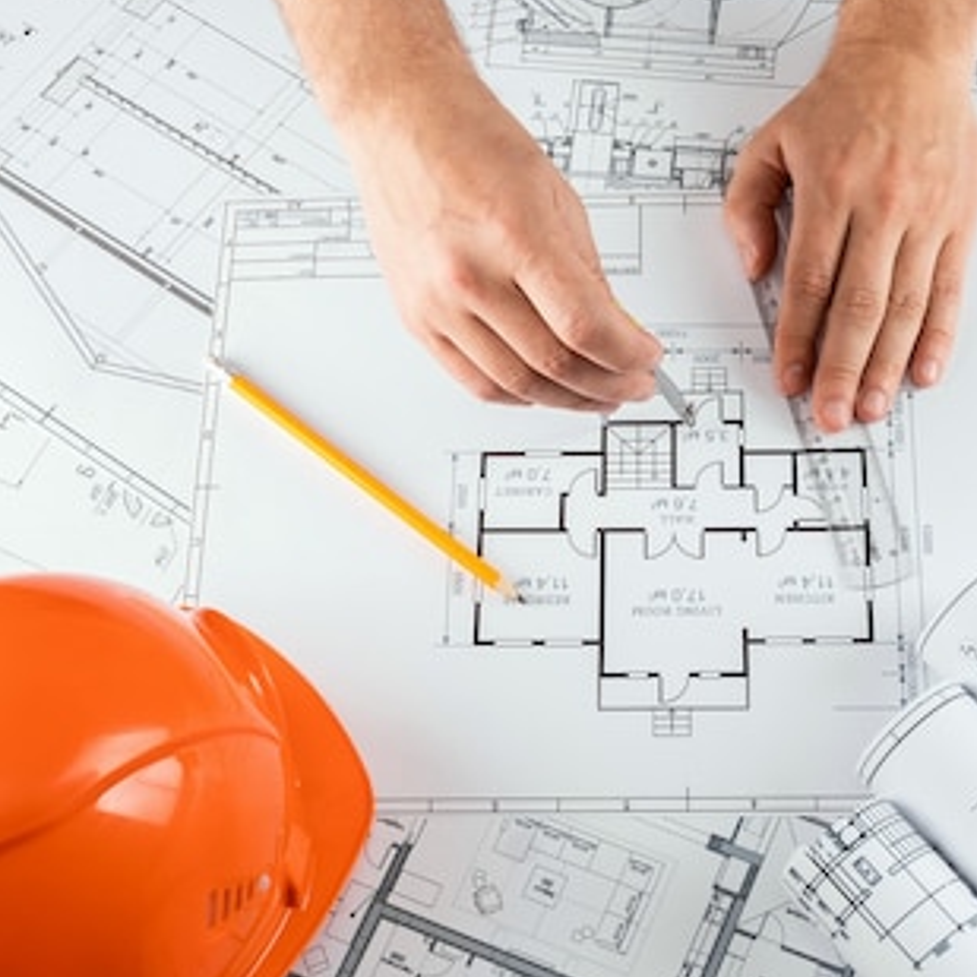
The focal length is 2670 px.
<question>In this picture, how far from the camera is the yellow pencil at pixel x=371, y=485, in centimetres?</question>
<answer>About 119 centimetres.</answer>
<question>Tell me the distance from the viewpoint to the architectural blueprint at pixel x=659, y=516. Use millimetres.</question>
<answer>About 1192 millimetres.</answer>
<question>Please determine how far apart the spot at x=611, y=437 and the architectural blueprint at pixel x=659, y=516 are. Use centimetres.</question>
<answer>About 4 centimetres.</answer>
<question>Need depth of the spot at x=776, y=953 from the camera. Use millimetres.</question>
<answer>About 1131 millimetres.</answer>
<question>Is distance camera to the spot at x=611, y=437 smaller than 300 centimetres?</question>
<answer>Yes.</answer>
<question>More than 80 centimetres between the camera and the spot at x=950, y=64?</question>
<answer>Yes.</answer>
